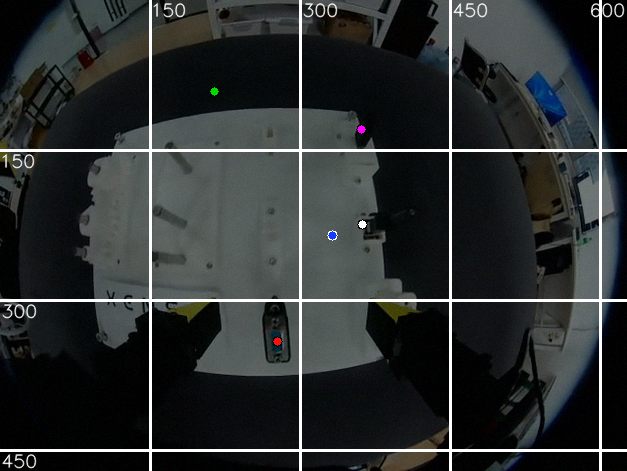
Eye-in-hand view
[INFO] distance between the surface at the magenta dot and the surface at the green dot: 18.4 cm
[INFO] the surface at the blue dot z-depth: 16.6 cm
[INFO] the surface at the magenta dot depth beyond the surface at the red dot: 4.0 cm
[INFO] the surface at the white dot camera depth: 15.4 cm
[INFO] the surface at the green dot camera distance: 19.5 cm
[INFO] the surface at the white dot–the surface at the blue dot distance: 2.7 cm
